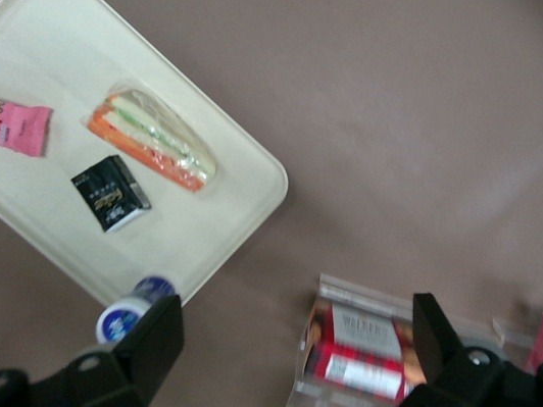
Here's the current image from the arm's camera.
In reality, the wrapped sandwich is 6.7 centimeters wide.
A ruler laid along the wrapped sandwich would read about 14.6 centimeters.
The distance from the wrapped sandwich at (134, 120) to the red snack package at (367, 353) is 35.1 centimeters.
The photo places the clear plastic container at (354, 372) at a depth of 37.7 centimeters.
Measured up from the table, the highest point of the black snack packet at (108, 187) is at 3.0 centimeters.
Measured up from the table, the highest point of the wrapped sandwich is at 2.7 centimeters.
